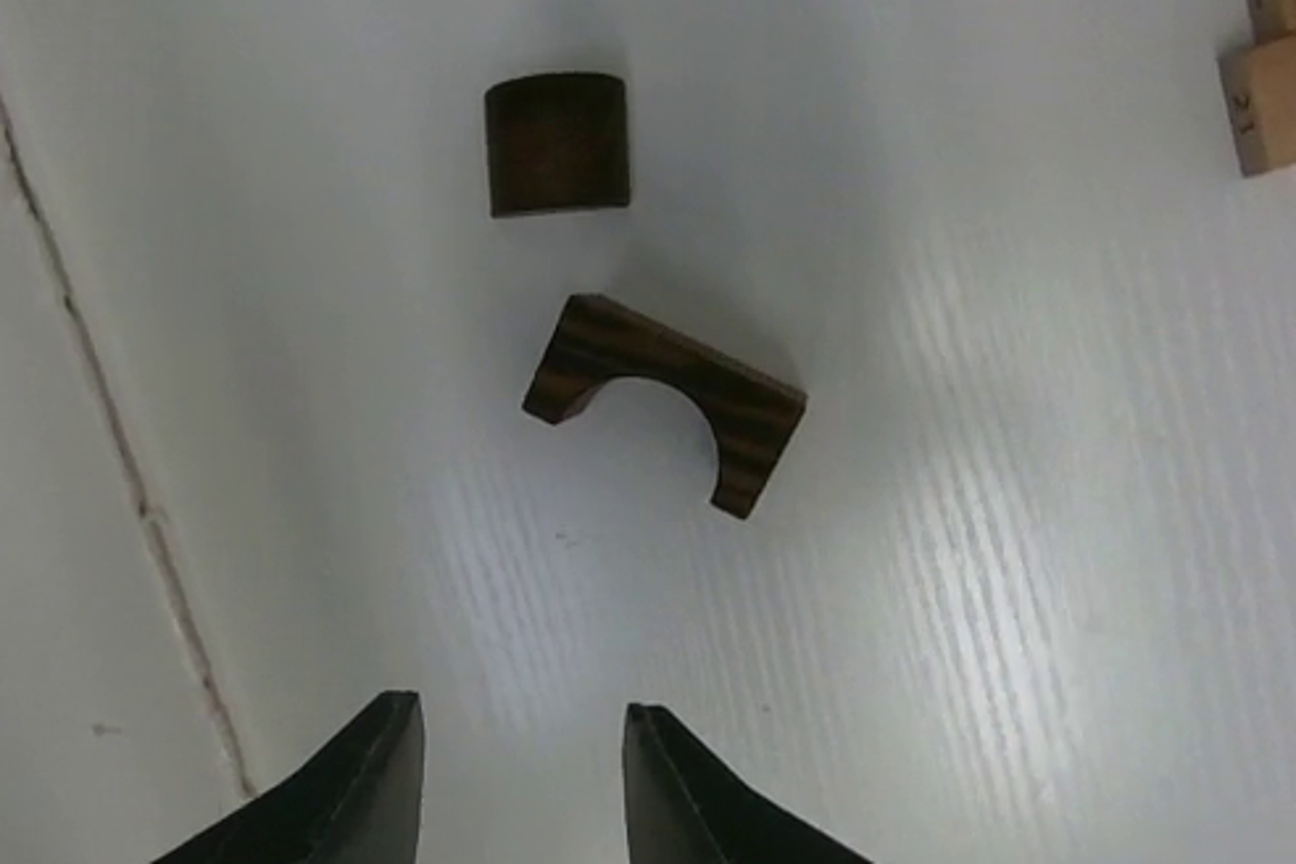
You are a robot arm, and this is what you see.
how wide would u say the small dark brown block at <557, 130> is 3.3 centimetres
What depth would a depth sensor at the camera report for the small dark brown block at <557, 130>? 24.0 centimetres
